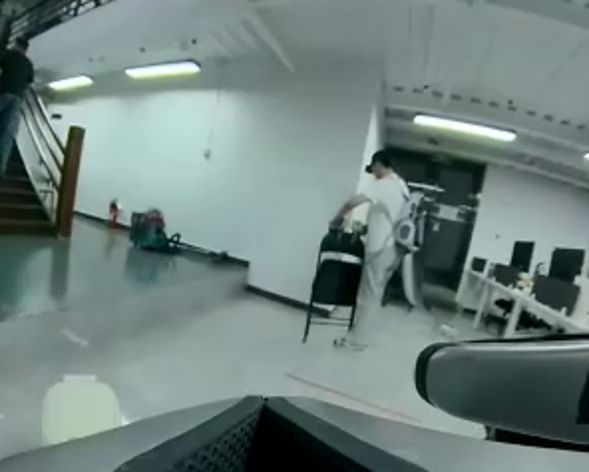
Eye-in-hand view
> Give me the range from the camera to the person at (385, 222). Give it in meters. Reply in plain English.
The person at (385, 222) is at a depth of 2.46 meters.
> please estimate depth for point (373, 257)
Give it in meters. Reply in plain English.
From the lens, point (373, 257) is about 2.48 meters away.
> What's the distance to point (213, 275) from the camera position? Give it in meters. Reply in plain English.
Relative to the camera, point (213, 275) sits at a depth of 2.78 meters.
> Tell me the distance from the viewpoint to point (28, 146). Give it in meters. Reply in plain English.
The distance from the camera to point (28, 146) is 3.33 meters.
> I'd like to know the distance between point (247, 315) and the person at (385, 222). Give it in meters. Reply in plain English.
The distance from point (247, 315) to the person at (385, 222) is 1.47 meters.
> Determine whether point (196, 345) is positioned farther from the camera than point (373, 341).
nope
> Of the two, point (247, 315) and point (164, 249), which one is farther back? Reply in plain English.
Seen from the camera, of point (247, 315) and point (164, 249) the further one is point (164, 249).
